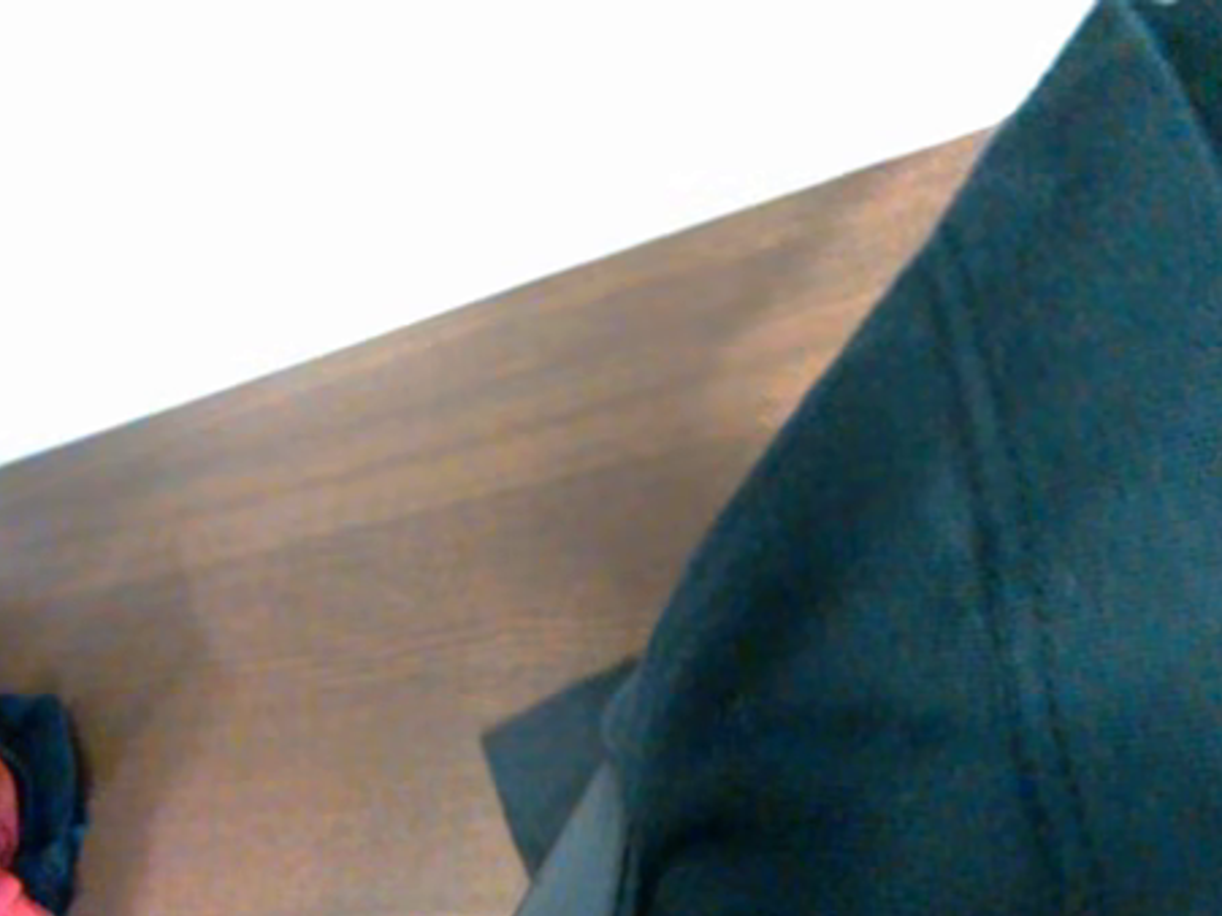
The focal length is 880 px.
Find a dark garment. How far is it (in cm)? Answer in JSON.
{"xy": [23, 722], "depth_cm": 59.9}
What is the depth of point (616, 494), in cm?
48.9
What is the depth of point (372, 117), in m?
0.451
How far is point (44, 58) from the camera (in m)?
0.413
